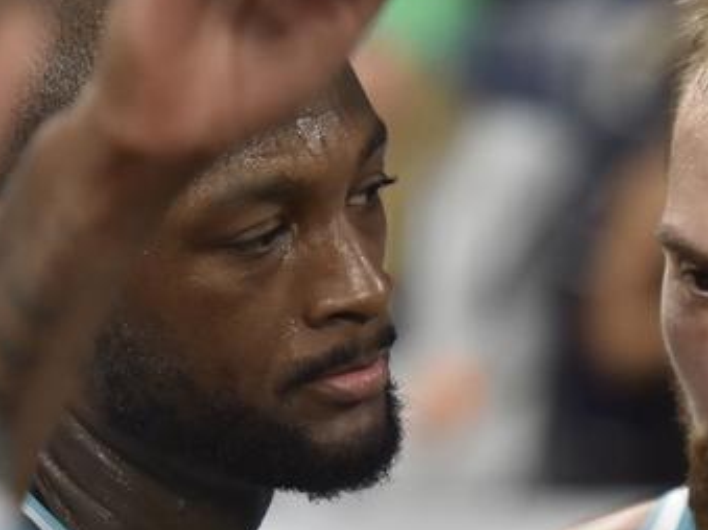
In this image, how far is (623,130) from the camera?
12424mm

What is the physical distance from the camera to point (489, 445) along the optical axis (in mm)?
12733

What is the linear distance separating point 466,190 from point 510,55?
391 millimetres

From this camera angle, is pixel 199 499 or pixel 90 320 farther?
pixel 199 499

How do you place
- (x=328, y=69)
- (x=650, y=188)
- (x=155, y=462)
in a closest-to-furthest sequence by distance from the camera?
(x=328, y=69) < (x=155, y=462) < (x=650, y=188)

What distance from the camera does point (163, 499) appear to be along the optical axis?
524cm

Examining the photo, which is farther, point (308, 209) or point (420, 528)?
point (420, 528)

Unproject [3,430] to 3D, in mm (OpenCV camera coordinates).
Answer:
(-249, 118, 3430)

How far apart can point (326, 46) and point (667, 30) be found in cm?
900

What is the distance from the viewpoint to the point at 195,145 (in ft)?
10.7

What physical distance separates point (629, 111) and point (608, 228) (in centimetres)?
31

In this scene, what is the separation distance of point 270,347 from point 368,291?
0.41 ft

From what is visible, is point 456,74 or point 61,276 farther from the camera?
point 456,74

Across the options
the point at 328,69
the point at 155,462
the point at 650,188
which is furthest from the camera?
the point at 650,188

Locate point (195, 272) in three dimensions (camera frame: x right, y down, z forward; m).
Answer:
(-0.17, 0.01, 5.30)

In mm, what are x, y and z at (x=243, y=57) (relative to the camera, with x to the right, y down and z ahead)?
(-74, -140, 3246)

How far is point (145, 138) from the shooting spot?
324 centimetres

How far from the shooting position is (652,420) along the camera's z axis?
12402mm

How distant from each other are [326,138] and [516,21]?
25.5 ft

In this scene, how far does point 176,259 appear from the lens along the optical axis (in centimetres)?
531

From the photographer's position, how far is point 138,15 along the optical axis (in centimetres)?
318

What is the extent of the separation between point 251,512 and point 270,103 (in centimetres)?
218

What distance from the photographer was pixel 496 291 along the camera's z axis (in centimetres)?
1282
